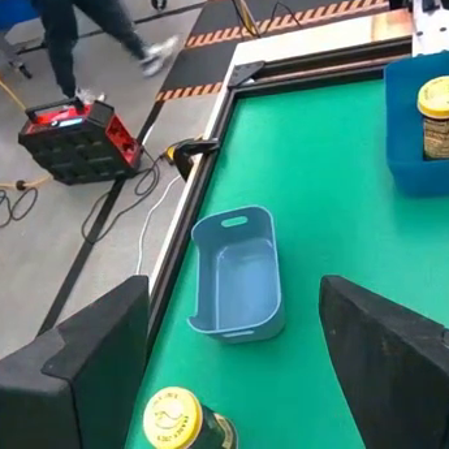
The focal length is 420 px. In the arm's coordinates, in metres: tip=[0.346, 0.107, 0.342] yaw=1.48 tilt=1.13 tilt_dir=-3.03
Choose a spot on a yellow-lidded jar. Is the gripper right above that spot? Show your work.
Yellow-lidded jar: pixel (173, 421)
Going straight down, the gripper lands: below the image
Gap right in the image ≈ -0.133 m
Gap up in the image ≈ 0.050 m
Image right, in the arm's axes = (cos(yaw), sin(yaw)) = (cos(1.48), sin(1.48)) = (0.091, 0.996)
Image up, in the arm's axes = (-sin(yaw), cos(yaw)) = (-0.996, 0.091)
Move = gap right × image right + gap up × image up = -0.133 × (0.091, 0.996) + 0.050 × (-0.996, 0.091) = (-0.062, -0.128) m
Target = tip + move = (0.346, 0.107) + (-0.062, -0.128) = (0.284, -0.021) m
Length of the move = √((-0.062)² + (-0.128)²) = 0.142 m
Lined up (within 0.02 m)? 0.142 ≥ 0.02, so no
